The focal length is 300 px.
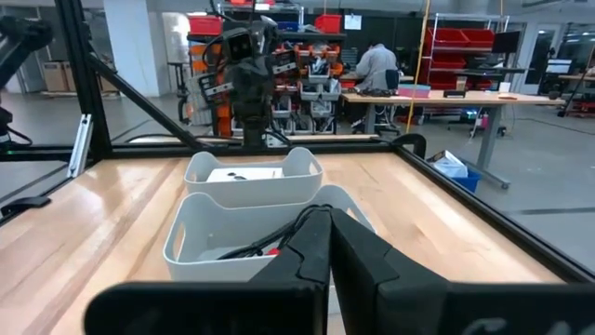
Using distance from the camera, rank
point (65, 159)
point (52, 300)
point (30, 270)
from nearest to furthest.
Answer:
point (52, 300) < point (30, 270) < point (65, 159)

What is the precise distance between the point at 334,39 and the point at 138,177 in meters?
1.779

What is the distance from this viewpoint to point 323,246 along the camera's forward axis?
7.4cm

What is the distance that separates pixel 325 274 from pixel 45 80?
545.8 cm

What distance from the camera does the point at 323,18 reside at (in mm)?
2136

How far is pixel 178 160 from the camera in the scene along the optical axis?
0.693 meters

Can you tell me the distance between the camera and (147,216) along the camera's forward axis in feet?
1.507

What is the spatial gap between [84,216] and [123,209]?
5.3 cm

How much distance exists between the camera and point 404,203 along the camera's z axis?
51.7 cm

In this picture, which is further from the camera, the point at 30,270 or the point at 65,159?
the point at 65,159

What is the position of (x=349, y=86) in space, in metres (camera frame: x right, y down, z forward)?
(0.412, -0.671, 2.471)

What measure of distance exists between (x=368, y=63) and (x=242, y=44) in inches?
119.78

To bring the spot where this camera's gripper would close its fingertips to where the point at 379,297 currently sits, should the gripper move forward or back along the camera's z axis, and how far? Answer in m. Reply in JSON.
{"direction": "back", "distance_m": 0.054}

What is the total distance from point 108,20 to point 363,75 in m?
3.417

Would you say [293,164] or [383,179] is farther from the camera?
[383,179]

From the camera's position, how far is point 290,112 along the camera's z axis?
2.191 m

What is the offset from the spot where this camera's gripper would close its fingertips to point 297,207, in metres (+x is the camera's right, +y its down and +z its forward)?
(-0.012, 0.033, 0.281)

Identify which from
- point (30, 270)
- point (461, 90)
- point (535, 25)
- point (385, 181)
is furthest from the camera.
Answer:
point (535, 25)

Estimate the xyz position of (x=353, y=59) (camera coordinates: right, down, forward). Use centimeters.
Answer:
(68.3, -135.3, 374.3)

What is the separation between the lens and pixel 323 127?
87.21 inches

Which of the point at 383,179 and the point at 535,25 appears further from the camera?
the point at 535,25

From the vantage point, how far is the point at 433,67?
3.803 metres

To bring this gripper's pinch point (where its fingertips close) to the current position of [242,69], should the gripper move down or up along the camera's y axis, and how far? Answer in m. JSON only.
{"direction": "up", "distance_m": 0.187}

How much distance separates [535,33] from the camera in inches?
155.45

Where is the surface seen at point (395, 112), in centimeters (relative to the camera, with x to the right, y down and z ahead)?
(127.2, -73.5, 396.3)

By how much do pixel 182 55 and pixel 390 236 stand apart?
4.826 meters

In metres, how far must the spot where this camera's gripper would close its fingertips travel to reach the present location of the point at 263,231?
0.293
